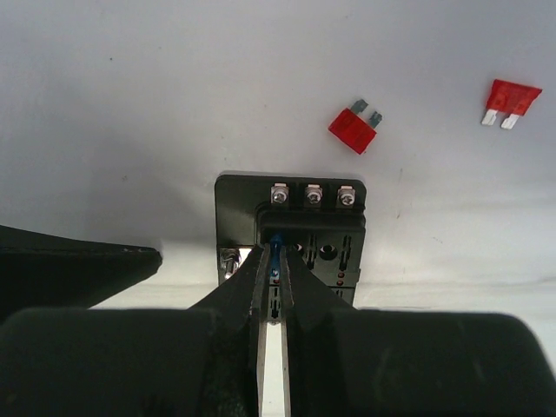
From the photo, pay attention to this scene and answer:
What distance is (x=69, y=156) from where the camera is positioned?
15.7 cm

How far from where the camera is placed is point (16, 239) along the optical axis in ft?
0.421

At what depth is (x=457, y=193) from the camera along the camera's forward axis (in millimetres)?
165

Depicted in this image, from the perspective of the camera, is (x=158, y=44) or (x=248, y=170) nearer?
(x=158, y=44)

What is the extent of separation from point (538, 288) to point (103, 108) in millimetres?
244

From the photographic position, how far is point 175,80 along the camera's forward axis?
0.142 metres

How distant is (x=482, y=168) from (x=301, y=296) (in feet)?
0.403

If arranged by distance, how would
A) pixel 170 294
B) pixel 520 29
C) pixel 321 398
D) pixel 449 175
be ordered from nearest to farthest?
pixel 321 398
pixel 520 29
pixel 449 175
pixel 170 294

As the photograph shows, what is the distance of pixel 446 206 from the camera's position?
16.8 cm

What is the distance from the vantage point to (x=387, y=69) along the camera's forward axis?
0.140m

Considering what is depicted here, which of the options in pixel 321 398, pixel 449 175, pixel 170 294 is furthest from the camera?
pixel 170 294

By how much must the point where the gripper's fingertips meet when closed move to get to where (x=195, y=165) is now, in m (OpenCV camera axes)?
(-0.034, -0.039, 0.010)

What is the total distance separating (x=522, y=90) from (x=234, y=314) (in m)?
0.149

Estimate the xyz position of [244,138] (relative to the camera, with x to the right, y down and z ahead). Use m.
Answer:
(-0.016, -0.032, 0.153)

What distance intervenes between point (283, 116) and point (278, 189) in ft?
0.106

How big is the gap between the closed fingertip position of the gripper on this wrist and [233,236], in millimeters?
28

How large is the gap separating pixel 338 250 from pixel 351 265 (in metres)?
0.011

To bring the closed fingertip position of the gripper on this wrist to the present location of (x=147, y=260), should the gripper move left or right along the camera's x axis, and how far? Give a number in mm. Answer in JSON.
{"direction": "left", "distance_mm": 61}

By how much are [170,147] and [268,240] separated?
61 mm

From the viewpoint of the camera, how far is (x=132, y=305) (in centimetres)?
19.7

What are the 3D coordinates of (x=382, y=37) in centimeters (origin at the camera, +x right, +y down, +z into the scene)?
(4.1, -6.9, 13.5)

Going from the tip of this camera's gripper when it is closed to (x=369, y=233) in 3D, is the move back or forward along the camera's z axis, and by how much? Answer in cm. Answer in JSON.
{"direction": "forward", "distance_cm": 2.6}

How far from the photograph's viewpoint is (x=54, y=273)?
0.141 metres

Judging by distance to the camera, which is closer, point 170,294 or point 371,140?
point 371,140

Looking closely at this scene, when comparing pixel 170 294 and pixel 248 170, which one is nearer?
pixel 248 170

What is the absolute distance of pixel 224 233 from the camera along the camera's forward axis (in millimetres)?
169

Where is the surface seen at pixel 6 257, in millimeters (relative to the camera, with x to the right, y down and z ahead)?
(-101, 17, 124)
